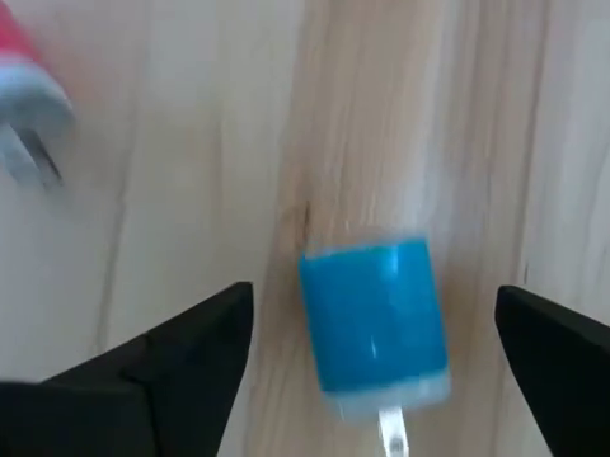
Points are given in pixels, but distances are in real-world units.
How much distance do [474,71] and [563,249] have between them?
0.207ft

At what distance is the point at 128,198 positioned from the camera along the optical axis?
12.8 centimetres

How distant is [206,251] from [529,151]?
0.105 meters

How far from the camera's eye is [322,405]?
0.416 ft

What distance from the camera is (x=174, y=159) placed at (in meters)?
0.127

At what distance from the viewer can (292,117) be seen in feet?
0.415

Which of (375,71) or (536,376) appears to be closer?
(536,376)

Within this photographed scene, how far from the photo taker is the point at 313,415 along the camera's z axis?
0.127 m

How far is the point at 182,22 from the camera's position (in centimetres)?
12.7

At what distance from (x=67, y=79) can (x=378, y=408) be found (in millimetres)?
127

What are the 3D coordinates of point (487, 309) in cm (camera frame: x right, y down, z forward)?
(5.7, 2.5, 12.5)

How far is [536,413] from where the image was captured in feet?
0.279

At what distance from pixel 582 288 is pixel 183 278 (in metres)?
0.125

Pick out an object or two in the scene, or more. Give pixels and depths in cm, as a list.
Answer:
- light blue charger-like block (374, 323): 9.5 cm

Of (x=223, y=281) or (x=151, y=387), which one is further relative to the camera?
(x=223, y=281)

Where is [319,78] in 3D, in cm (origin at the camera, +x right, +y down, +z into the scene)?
(0.5, -4.6, 12.6)

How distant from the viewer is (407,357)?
9.5 centimetres

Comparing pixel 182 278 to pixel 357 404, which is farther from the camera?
pixel 182 278
